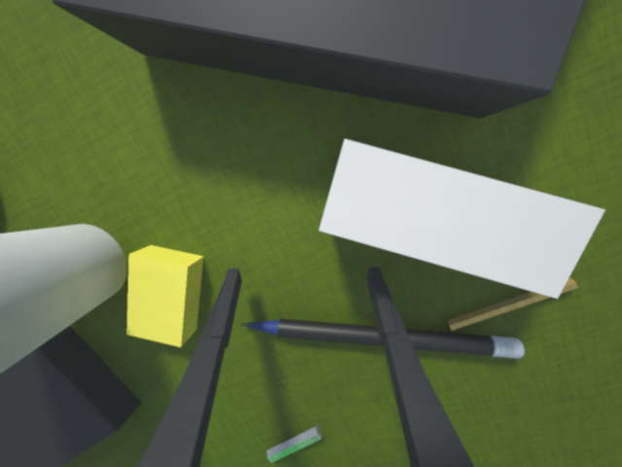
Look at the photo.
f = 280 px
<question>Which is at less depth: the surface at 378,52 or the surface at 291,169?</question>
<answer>the surface at 378,52</answer>
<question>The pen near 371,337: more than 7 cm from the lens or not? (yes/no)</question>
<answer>yes</answer>
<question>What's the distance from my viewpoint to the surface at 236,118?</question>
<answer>13.9 cm</answer>
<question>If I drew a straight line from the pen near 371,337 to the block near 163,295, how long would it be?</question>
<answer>11.1 cm</answer>
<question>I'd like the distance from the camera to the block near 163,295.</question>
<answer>14.6 cm</answer>
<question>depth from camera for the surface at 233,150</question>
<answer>14.3 cm</answer>
